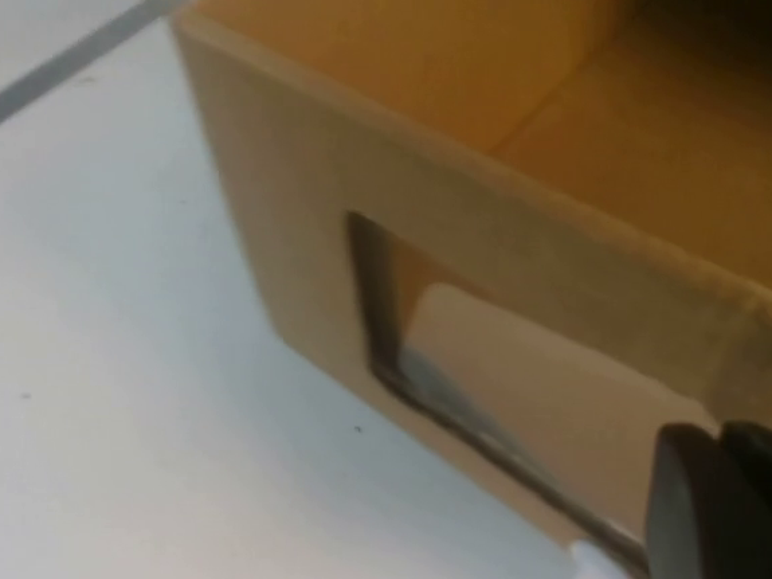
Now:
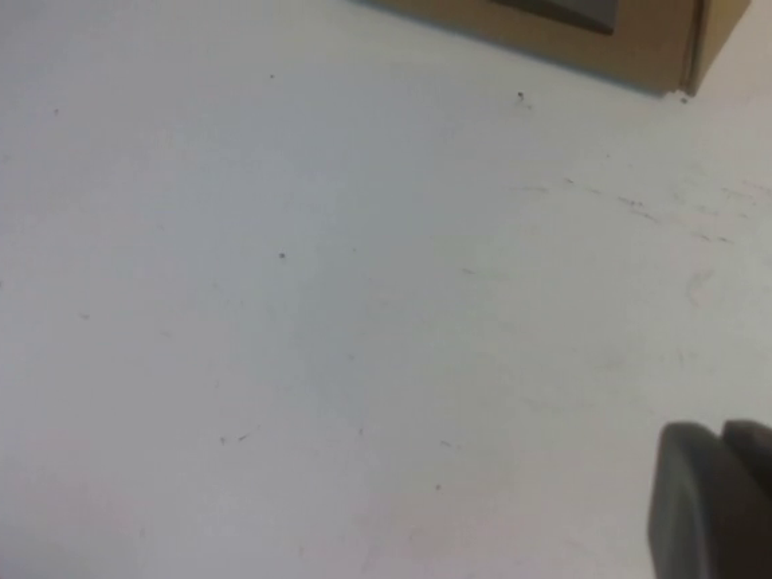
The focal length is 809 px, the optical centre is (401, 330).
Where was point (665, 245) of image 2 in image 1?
out of view
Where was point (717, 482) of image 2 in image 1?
on the gripper
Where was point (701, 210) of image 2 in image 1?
out of view
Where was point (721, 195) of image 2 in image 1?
out of view
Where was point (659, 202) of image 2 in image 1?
out of view
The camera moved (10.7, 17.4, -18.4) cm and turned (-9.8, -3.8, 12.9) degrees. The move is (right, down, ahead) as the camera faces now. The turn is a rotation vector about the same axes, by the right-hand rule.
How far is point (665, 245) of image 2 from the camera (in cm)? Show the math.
In image 1: out of view, so can't triangulate
Estimated depth ≈ 43.6 cm
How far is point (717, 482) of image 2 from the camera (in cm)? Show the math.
In image 1: it moves with the camera, so can't triangulate
Estimated depth ≈ 9.6 cm
